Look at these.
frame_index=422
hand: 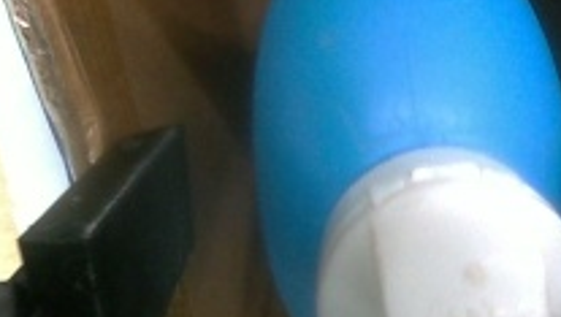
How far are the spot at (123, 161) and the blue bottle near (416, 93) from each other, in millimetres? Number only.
46
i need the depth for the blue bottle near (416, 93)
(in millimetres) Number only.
69
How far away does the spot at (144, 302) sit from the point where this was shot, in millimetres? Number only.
82
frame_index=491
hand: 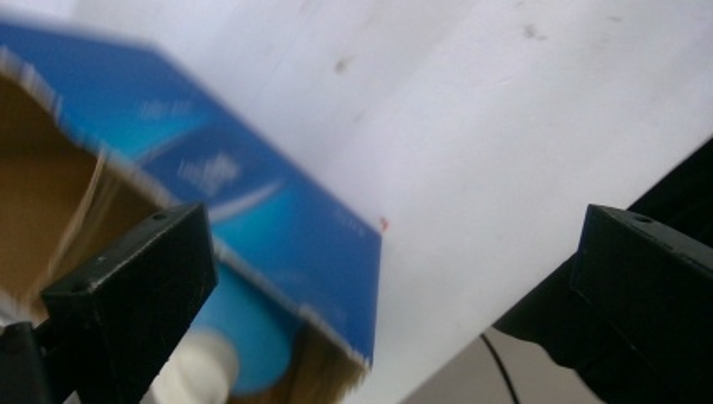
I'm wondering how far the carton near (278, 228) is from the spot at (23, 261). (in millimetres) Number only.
138
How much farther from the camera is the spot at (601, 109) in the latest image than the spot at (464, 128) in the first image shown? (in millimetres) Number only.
214
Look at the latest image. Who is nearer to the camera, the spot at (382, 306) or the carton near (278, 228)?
carton near (278, 228)
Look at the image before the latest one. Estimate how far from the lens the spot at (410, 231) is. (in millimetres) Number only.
64
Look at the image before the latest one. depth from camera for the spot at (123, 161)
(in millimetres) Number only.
90
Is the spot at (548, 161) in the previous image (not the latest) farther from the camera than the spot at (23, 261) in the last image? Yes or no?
No.
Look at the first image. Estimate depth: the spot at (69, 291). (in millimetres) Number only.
69
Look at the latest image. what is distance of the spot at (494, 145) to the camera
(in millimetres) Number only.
295
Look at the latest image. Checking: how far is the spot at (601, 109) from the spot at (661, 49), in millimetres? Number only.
55
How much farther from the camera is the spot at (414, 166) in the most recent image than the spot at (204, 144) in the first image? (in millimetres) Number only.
142
